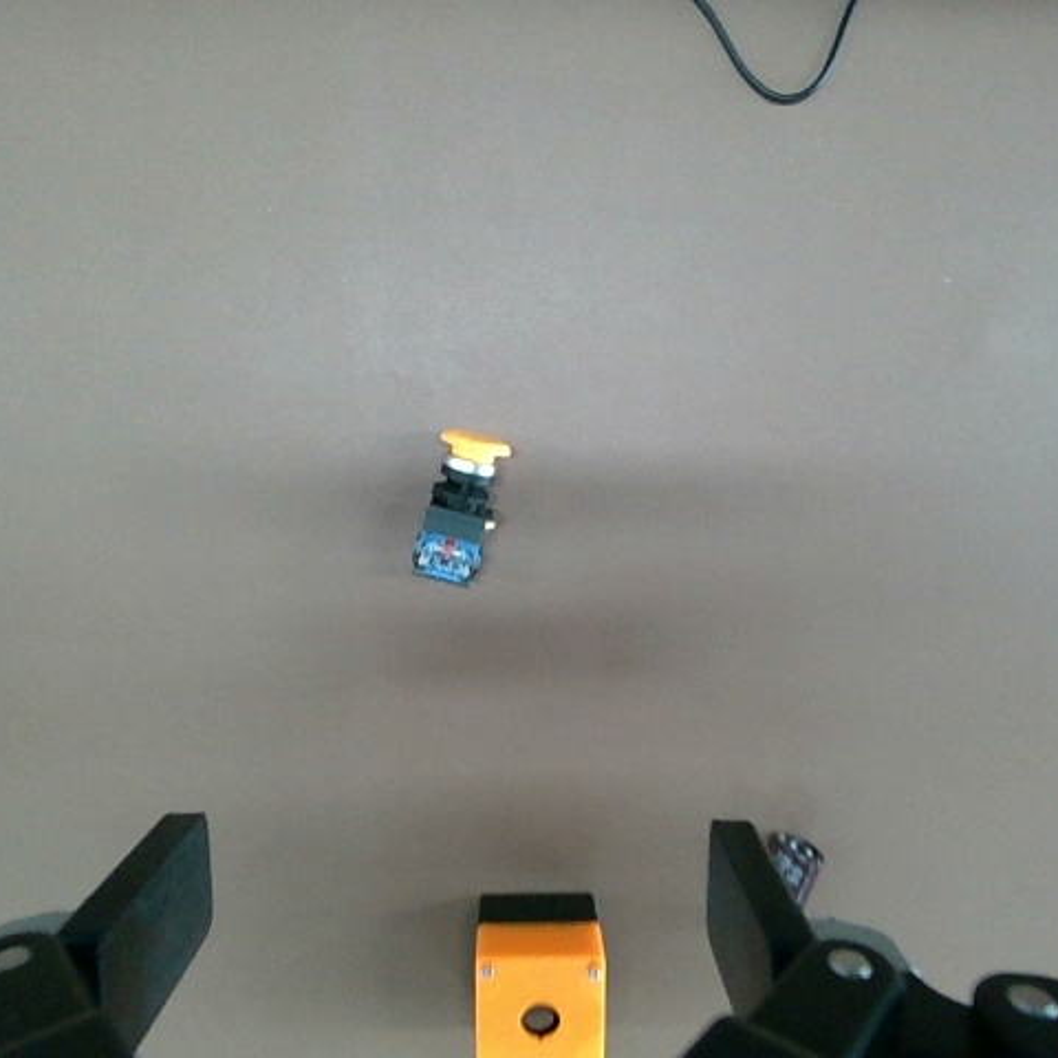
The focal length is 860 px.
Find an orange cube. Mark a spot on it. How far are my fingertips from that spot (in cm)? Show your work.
Where the fingertips would meet: at (467, 843), depth ≈ 16.4 cm
Orange cube: at (538, 970), depth ≈ 46.6 cm
Ahead = object depth − fingertip depth = 46.6 − 16.4 = 30.2 cm
Right of the fingertips ≈ 1.9 cm
Down from the fingertips ≈ 18.1 cm
Distance = √(ahead² + right² + down²) = √(30.2² + 1.9² + 18.1²) = 35.3 cm
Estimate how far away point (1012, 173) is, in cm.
46.0
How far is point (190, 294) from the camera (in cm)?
46.1
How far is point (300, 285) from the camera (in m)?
0.461
